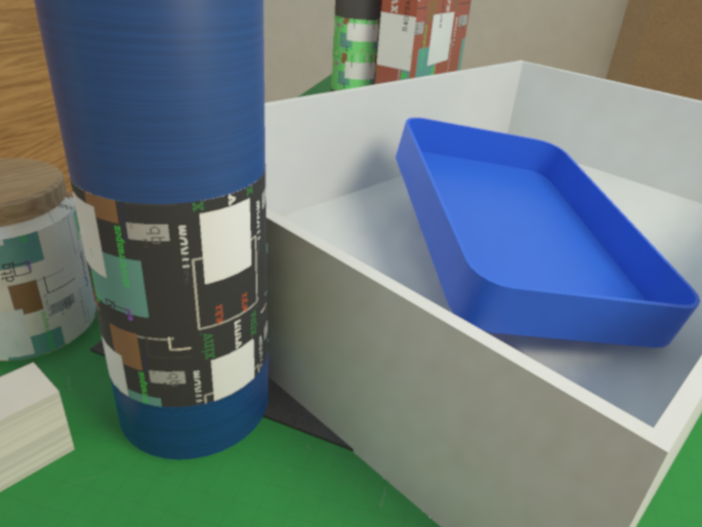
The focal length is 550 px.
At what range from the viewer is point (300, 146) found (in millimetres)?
542

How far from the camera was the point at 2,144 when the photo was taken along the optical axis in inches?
26.35

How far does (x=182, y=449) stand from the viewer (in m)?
0.303

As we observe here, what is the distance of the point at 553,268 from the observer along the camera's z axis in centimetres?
45.6

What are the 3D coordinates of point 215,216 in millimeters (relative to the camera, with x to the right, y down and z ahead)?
(-59, -20, 240)

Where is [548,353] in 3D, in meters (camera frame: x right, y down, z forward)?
(0.147, 0.066, 0.404)

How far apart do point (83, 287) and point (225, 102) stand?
222mm

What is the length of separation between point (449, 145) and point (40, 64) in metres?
0.525

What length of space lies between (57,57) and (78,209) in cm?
6.7

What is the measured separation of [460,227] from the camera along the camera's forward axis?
0.477 m

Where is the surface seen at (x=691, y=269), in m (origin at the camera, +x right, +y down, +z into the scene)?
(0.334, 0.005, 0.528)

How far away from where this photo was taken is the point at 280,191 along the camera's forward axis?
21.57 inches

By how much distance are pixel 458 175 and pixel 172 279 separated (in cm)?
38.4

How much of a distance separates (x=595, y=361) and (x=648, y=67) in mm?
2577

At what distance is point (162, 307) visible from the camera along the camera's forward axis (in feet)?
0.831

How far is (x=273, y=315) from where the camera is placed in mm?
335

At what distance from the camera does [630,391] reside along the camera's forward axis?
1.228 ft
